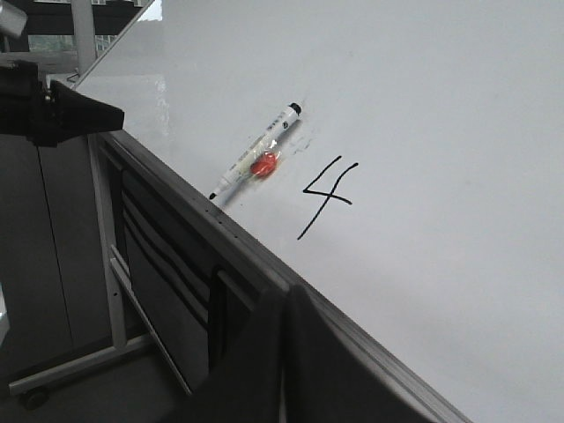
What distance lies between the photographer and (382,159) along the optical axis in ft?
1.208

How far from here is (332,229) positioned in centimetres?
35.9

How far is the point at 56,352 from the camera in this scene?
3.713 feet

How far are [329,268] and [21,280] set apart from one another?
3.105 ft

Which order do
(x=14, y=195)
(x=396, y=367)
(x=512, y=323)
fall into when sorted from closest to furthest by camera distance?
1. (x=512, y=323)
2. (x=396, y=367)
3. (x=14, y=195)

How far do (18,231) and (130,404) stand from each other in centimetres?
51.4

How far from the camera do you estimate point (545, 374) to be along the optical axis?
0.763 ft

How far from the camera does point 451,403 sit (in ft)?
0.817

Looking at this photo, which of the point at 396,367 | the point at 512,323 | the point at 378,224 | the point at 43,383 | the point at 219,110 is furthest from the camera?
the point at 43,383

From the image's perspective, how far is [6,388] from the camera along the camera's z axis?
1.102 metres

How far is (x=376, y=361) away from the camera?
28.2 cm

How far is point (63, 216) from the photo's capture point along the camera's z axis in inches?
39.83

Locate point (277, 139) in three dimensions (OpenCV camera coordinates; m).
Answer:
(-0.009, -0.065, 0.445)

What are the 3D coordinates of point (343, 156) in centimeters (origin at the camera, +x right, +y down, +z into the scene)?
(5.3, -4.2, 39.5)

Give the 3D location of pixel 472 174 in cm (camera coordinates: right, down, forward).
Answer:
(13.7, -2.1, 31.7)

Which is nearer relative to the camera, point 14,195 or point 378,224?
point 378,224

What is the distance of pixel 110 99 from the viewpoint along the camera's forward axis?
2.475 ft

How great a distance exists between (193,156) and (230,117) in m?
0.066

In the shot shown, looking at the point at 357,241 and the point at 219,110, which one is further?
the point at 219,110

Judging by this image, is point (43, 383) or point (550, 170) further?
point (43, 383)

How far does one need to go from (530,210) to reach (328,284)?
0.147m

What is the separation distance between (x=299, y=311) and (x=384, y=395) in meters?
0.032

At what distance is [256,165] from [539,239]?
0.257 m
